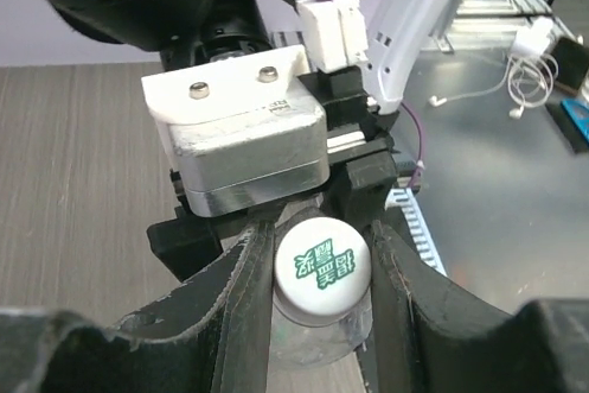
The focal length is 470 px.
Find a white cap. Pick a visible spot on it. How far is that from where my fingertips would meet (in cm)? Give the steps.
Where the fingertips would meet: at (321, 231), depth ≈ 14.9 cm
White cap: at (324, 272), depth ≈ 13.5 cm
Ahead = object depth - fingertip depth = 13.5 - 14.9 = -1.4 cm
Right of the fingertips ≈ 0.1 cm
Down from the fingertips ≈ 1.0 cm
Total distance = sqrt(ahead^2 + right^2 + down^2) = sqrt((-1.4)^2 + 0.1^2 + 1.0^2) = 1.7 cm
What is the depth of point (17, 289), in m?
0.459
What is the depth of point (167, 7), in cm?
17.6
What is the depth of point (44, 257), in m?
0.484
